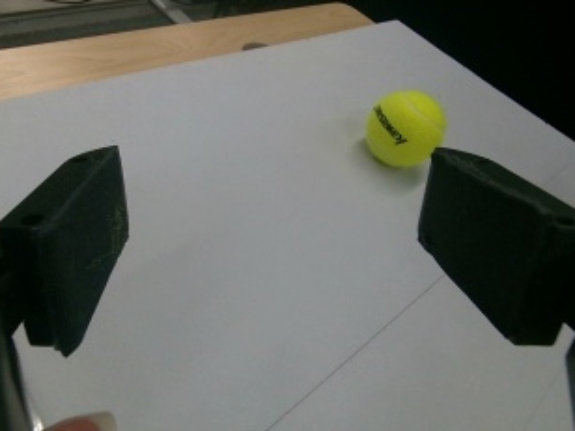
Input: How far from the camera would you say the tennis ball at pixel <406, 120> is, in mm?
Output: 329 mm
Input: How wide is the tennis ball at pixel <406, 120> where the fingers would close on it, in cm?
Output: 6.3 cm
